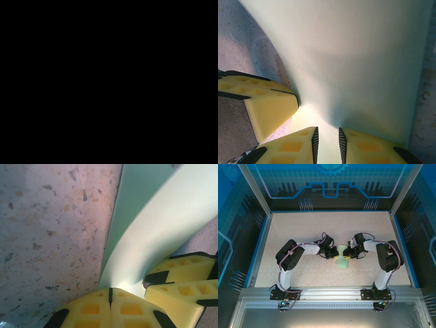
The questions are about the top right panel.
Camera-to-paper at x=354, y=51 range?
6.3 centimeters.
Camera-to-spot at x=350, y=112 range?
7.9 centimeters.
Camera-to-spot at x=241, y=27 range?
15.0 centimeters.
